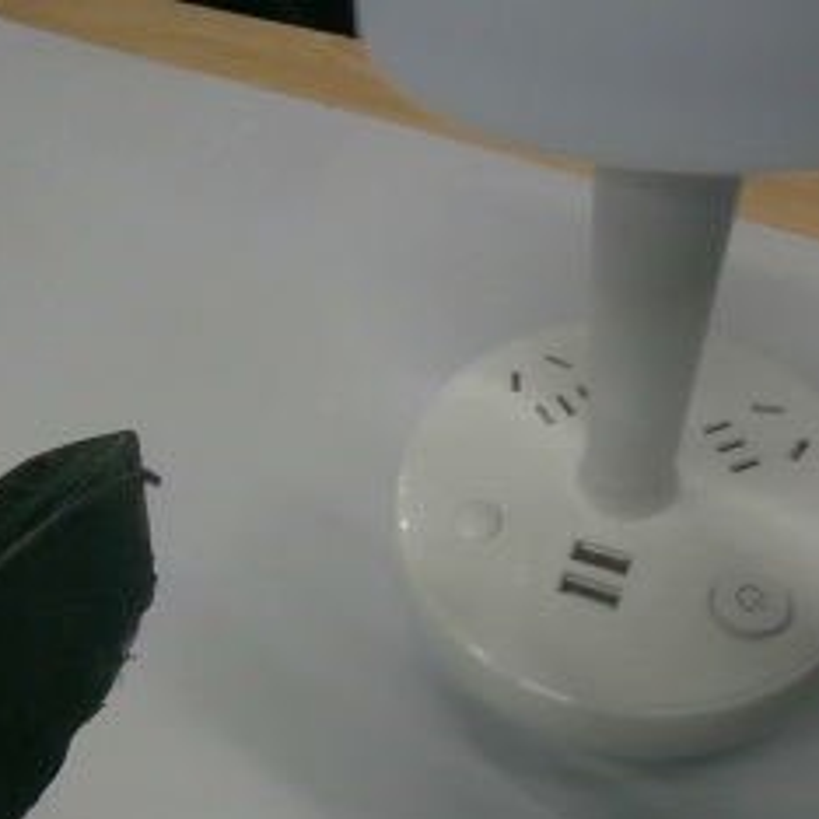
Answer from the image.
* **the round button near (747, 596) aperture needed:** 1.6 centimeters.
